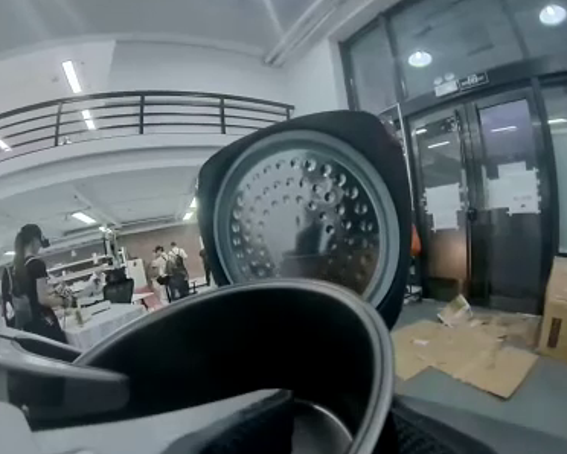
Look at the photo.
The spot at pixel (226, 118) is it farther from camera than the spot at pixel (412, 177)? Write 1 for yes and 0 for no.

1

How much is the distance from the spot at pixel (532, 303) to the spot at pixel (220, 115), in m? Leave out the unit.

5.0

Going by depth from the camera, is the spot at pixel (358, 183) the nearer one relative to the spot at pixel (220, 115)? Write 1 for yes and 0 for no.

1

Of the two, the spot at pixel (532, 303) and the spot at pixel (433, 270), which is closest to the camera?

spot at pixel (532, 303)

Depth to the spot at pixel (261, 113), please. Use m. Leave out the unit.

4.2

